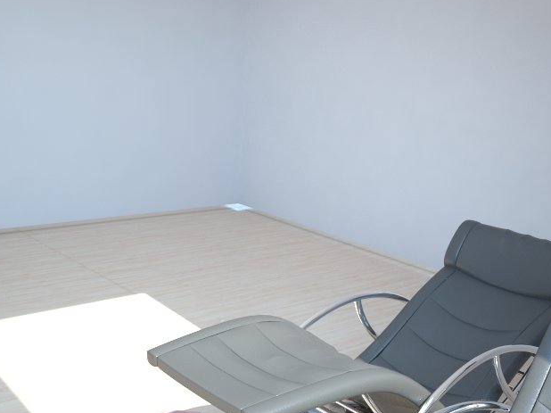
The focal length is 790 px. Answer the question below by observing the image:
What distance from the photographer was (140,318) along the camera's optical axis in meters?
5.06

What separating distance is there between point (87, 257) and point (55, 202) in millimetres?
996

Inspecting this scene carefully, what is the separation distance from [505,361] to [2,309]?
10.5ft

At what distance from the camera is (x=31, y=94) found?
6.71m

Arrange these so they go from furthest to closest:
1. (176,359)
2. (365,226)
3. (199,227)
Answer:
(199,227), (365,226), (176,359)

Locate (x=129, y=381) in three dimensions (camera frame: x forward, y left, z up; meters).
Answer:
(4.17, 0.75, -0.90)

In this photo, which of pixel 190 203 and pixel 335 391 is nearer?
pixel 335 391

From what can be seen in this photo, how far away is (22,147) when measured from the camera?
6.76 m

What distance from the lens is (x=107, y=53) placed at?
707 centimetres

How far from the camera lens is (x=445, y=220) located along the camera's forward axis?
6.27m

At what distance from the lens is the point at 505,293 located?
12.1 ft

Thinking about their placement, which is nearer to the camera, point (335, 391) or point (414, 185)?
point (335, 391)

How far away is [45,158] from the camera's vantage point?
691cm

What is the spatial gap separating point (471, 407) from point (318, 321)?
2.58 meters

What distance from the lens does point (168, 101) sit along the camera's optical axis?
7.57m

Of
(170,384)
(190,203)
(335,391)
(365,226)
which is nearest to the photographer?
(335,391)

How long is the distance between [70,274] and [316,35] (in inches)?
122

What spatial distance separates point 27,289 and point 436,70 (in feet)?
11.3

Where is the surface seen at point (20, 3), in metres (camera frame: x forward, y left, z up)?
(6.50, 2.04, 1.64)

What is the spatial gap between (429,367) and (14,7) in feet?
15.4

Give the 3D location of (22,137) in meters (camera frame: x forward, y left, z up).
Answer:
(6.74, 2.10, 0.57)

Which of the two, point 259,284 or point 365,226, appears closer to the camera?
point 259,284

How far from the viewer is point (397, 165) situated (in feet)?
21.7
